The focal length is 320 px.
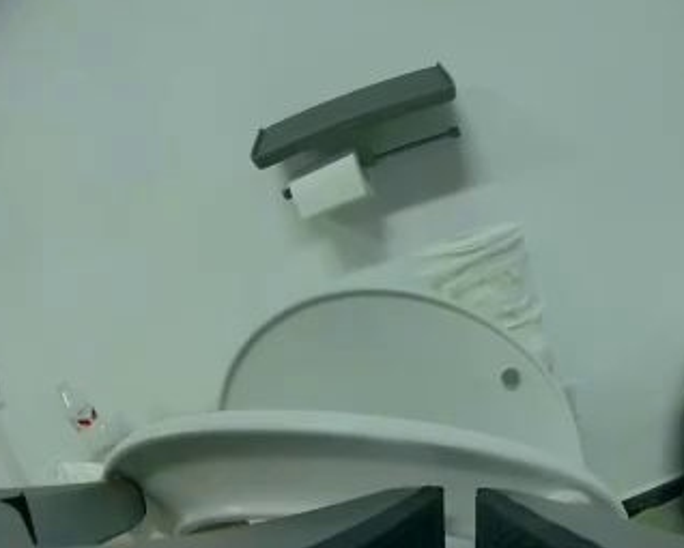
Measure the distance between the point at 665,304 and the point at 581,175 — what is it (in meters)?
0.290

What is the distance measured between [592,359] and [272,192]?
63.6 cm

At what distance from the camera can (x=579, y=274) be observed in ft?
1.445

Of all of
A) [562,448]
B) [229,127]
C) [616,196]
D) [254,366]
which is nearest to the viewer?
[562,448]

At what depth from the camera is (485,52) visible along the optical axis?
433mm

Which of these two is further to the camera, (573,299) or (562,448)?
(573,299)

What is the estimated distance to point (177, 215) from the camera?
2.066ft

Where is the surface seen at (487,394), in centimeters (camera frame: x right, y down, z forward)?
(11.0, 9.4, 22.3)

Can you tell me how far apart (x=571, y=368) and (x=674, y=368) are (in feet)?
0.778

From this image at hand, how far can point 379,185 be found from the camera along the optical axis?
0.523m

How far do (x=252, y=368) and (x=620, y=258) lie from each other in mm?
561

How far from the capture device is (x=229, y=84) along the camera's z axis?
0.556 metres

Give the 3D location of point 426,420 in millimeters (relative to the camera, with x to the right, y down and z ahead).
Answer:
(65, 120, 243)

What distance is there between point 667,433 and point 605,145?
0.628m

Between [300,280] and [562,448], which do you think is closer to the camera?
[562,448]

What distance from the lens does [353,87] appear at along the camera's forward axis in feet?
1.636

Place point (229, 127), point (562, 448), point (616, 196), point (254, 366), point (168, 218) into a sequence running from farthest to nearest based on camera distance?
1. point (168, 218)
2. point (229, 127)
3. point (616, 196)
4. point (254, 366)
5. point (562, 448)

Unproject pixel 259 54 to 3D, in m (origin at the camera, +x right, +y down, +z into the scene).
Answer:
(-0.156, -0.363, 0.533)

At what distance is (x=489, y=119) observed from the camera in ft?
1.482

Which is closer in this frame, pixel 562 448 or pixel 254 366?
pixel 562 448

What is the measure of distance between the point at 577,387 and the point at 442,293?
1.474 feet

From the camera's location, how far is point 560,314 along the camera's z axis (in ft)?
1.509

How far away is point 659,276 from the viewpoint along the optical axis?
0.389 metres
